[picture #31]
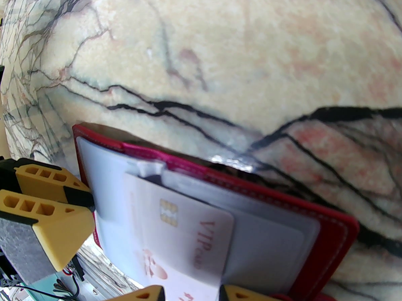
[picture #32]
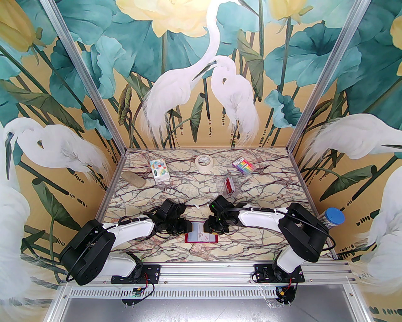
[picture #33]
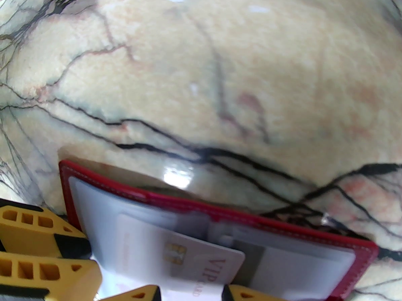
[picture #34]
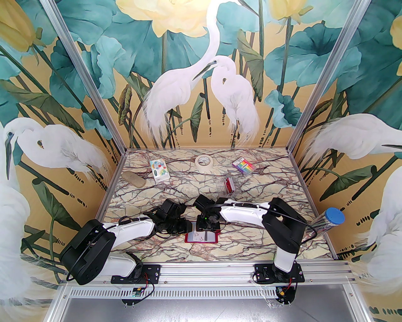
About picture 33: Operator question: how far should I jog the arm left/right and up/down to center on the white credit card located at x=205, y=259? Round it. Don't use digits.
right: zero centimetres, up: one centimetre
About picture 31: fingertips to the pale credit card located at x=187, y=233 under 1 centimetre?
no
